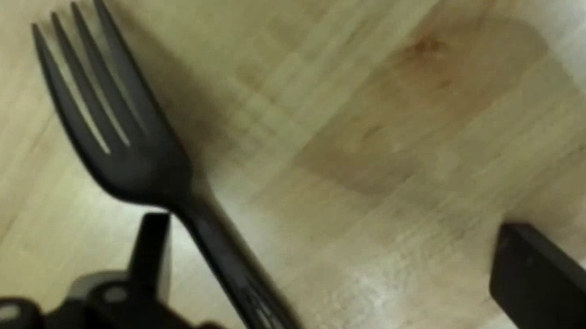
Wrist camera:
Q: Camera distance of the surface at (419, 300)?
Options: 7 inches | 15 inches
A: 7 inches
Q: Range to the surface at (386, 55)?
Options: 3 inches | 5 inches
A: 5 inches
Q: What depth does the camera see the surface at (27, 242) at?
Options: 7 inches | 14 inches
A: 7 inches
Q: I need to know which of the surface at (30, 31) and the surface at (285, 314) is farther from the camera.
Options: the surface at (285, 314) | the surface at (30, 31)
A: the surface at (285, 314)
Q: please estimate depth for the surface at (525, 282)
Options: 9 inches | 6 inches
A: 6 inches
